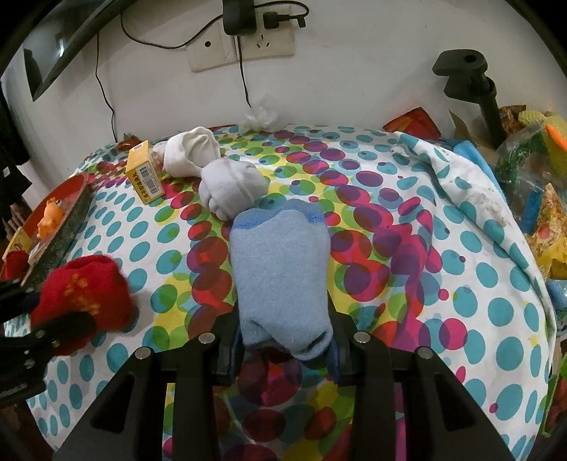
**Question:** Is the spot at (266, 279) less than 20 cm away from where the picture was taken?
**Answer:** Yes.

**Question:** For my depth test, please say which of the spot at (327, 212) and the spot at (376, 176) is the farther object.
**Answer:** The spot at (376, 176).

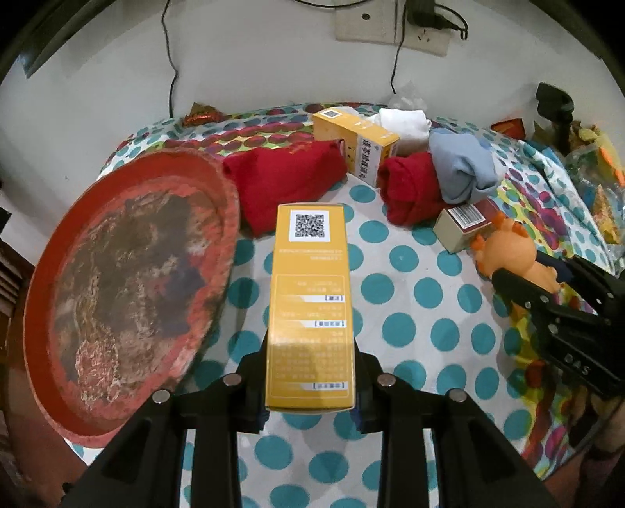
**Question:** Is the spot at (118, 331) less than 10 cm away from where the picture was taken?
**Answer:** No.

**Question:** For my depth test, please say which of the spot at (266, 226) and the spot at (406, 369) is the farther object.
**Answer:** The spot at (266, 226).

